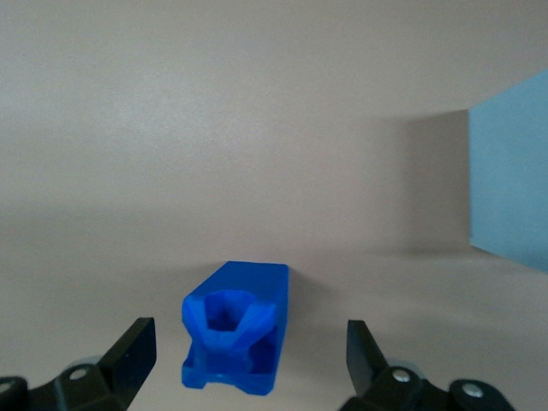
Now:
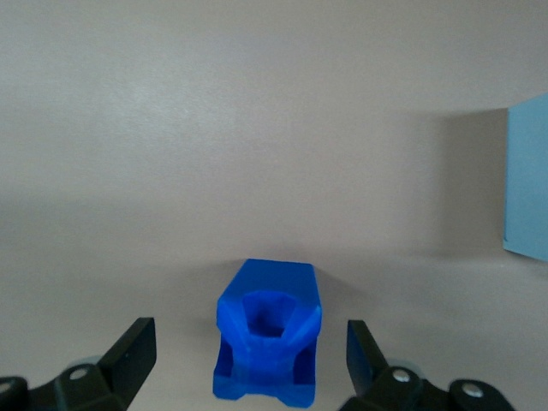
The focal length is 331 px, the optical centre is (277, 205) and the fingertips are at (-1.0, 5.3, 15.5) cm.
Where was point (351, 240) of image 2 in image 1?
[323, 240]
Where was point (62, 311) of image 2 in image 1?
[62, 313]
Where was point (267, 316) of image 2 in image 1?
[231, 313]
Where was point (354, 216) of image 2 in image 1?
[326, 217]
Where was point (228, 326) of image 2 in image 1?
[190, 322]
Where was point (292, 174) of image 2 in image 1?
[265, 180]
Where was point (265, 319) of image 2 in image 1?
[229, 316]
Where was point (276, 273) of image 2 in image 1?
[246, 274]
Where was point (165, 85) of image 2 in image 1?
[147, 103]
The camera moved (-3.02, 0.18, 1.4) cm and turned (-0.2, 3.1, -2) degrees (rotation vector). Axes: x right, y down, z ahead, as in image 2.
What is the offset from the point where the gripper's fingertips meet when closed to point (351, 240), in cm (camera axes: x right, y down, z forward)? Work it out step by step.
Same point in image 1: (323, 240)
Lens distortion: small
Corrected for the turn = (323, 240) rotated by (0.2, -3.1, 2) degrees = (304, 240)
Shift in x = 304 − 351 = -47 px
Pixels from centre = 304 − 277 = 27 px
Depth = (focal length × move right − pixels from centre × move ahead) / shift = (331 × (-3.02) − 27 × 1.4) / (-47) = (-999.62 − 37.8) / (-47) = -1037.42 / (-47) = 22.1 cm
Right of the camera = (x − centre x) × depth / focal length = (351 − 277) × 22.1 / 331 = 4.9 cm
Down from the camera = (y − centre y) × depth / focal length = (240 − 205) × 22.1 / 331 = 2.3 cm
From the fingertips = (right, down, depth) − fingertips = (4.9, 2.3, 22.1) − (-1.0, 5.3, 15.5) = (5.9, -3.0, 6.6) cm
Between the fingers? no
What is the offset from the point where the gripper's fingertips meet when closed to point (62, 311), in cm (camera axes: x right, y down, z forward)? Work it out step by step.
Same point in image 1: (62, 313)
Lens distortion: small
Corrected for the turn = (62, 313) rotated by (0.2, -3.1, 2) degrees = (32, 308)
Shift in x = 32 − 62 = -30 px
Pixels from centre = 32 − 277 = -245 px
Depth = (focal length × move right − pixels from centre × move ahead) / shift = (331 × (-3.02) − (-245) × 1.4) / (-30) = (-999.62 − (-343)) / (-30) = -656.62 / (-30) = 21.9 cm
Right of the camera ≈ -14.5 cm
Down from the camera ≈ 7.1 cm
From the fingertips = (right, down, depth) − fingertips = (-14.5, 7.1, 21.9) − (-1.0, 5.3, 15.5) = (-13.5, 1.8, 6.4) cm
Between the fingers? no
